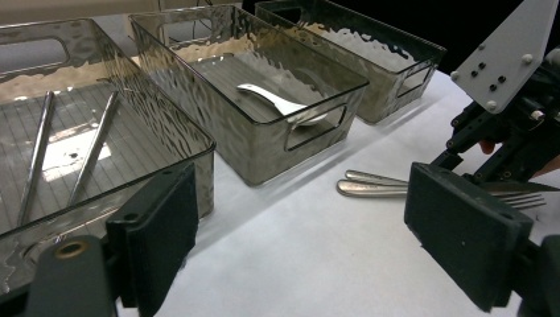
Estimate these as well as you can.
How far is pixel <522, 60> from where the picture was taken? Give it in cm. No need to be exact. Digits only.
20
Compare the depth of pixel <54, 215> and pixel <501, 176>. Which is farther?
pixel <501, 176>
What's the z-distance of pixel <288, 193> from the camera? Give it in cm. No need to be exact. Digits only.
28
Give me the depth of pixel <303, 223>. Give it in cm. No need to be exact. Digits only.
25
